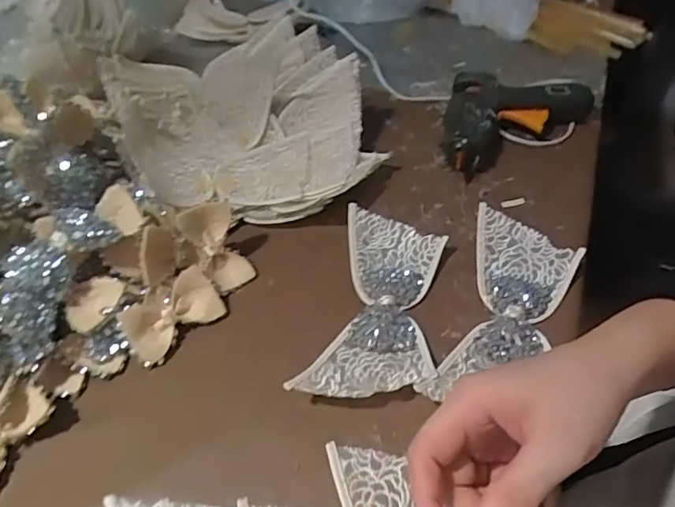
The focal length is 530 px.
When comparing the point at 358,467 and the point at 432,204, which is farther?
the point at 432,204

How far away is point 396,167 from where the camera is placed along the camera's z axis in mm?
595

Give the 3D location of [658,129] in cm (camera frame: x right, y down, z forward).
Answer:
(98.6, -38.0, 162.3)

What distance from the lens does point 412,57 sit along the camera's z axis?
78.0 cm

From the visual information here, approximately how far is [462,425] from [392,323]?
18.1cm

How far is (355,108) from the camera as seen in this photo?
593 mm

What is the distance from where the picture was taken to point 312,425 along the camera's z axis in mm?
409

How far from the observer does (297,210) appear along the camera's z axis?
53.7cm

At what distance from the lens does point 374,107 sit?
0.68 meters

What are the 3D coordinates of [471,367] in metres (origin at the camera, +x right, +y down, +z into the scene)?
(0.105, 0.090, 0.415)

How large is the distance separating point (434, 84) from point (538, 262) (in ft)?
1.18

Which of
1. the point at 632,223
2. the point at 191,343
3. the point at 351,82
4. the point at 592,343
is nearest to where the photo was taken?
the point at 592,343

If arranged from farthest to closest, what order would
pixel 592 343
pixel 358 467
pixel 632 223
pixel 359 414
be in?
pixel 632 223 > pixel 359 414 > pixel 358 467 > pixel 592 343

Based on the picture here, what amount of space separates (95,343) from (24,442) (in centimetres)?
8.7

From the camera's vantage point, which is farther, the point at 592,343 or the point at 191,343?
the point at 191,343

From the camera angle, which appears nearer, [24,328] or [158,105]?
[24,328]

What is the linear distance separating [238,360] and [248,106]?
0.923 ft

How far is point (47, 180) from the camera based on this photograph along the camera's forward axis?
470 millimetres

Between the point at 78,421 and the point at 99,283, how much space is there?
11.0 cm

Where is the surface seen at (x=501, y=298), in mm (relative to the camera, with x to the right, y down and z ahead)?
(140, 39, 448)

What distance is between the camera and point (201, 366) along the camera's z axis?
46.2 centimetres

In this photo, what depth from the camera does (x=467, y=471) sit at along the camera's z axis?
0.896ft

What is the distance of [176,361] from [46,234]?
15.6 cm
